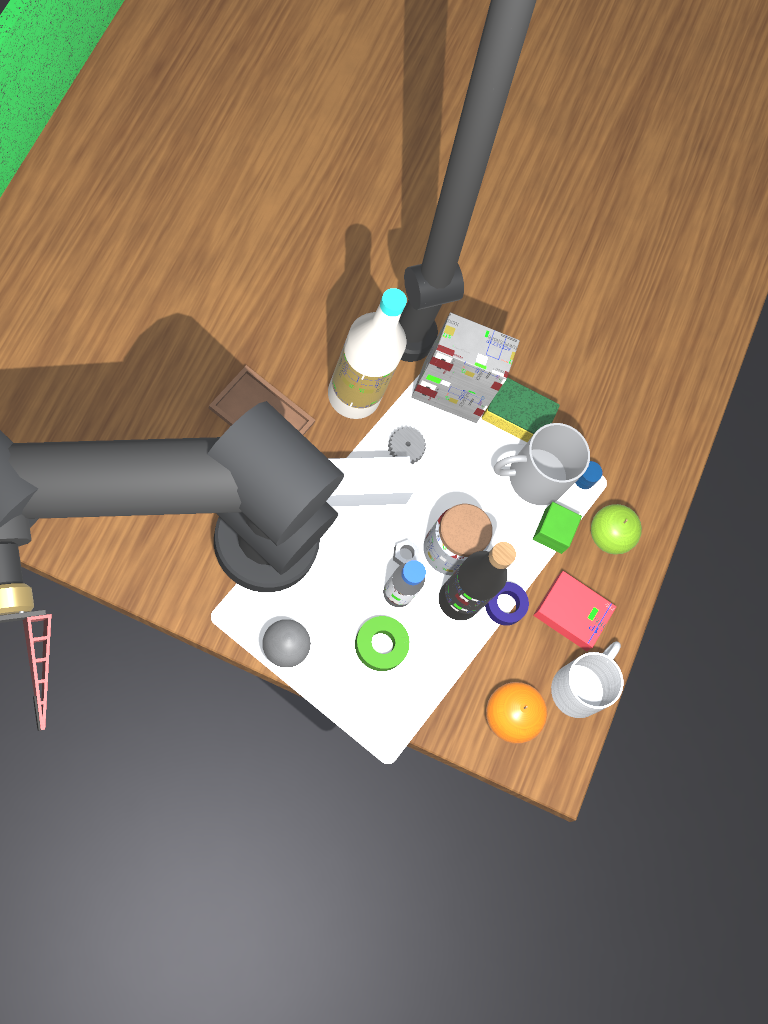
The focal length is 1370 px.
- So how far is the spot at (x=218, y=535) from the jar at (x=457, y=537)?
- roughly 1.0 ft
- So how far is the bottle at (x=369, y=358) from the spot at (x=593, y=582)?
- roughly 1.5 ft
- So how far is the spot at (x=324, y=508) from the spot at (x=224, y=566)?
- roughly 0.6 ft
